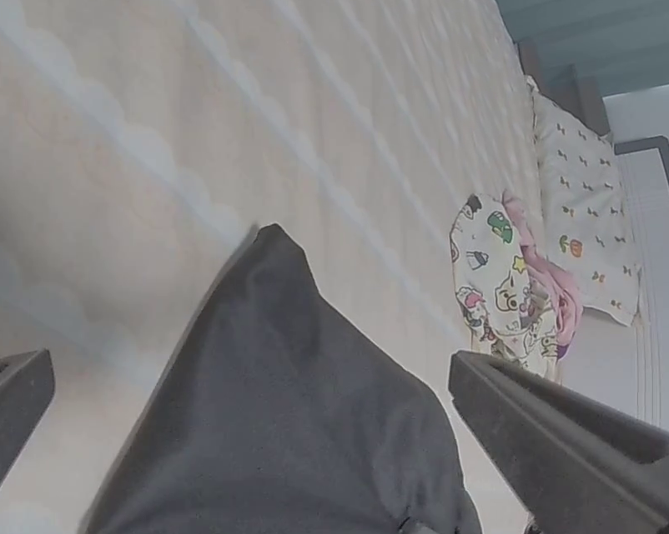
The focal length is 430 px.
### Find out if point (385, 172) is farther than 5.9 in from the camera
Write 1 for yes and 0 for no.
1

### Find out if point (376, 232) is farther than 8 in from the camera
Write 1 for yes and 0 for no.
1

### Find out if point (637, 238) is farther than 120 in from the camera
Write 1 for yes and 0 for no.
0

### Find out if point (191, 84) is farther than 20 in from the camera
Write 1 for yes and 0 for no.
0

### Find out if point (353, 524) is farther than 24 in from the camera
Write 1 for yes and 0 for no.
0

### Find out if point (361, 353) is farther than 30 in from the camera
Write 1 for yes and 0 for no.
0

